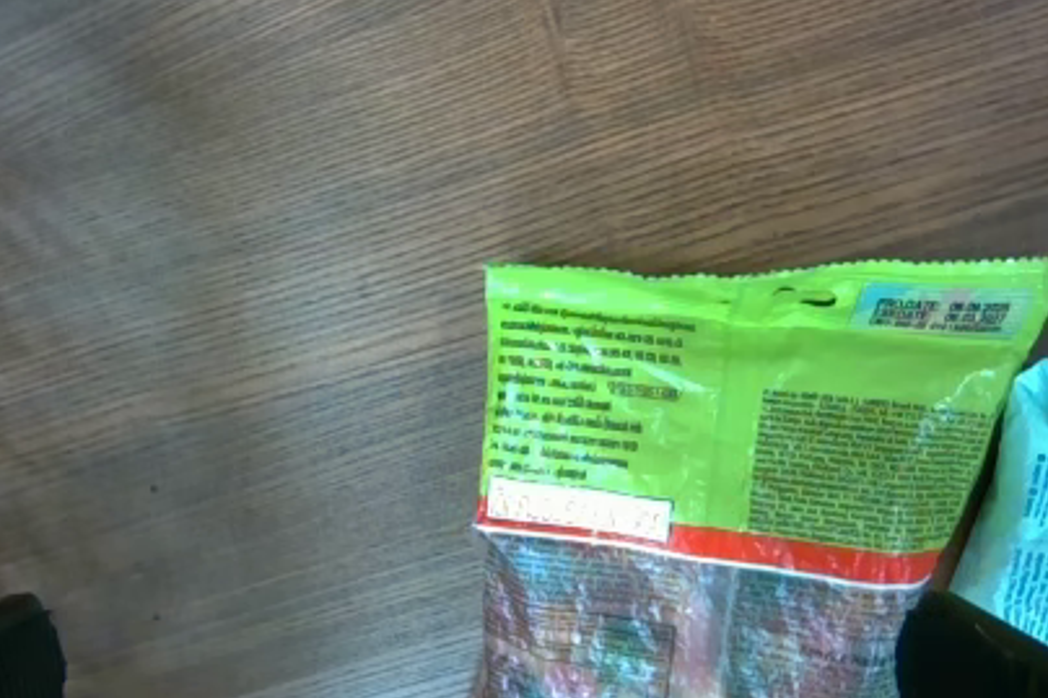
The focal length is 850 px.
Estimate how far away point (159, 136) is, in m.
0.26
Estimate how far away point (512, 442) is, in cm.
23.2
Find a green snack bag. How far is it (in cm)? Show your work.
Position in the image: (745, 419)
Edges: (481, 504), (947, 539)
Apparent size = √((947 − 481)² + (539 − 504)²) = 467 px
Physical size ≈ 12.2 cm
Distance from the camera = focal length × physical size / apparent size = 850 × 12.2 / 467 = 22.2 cm
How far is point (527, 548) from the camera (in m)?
0.23
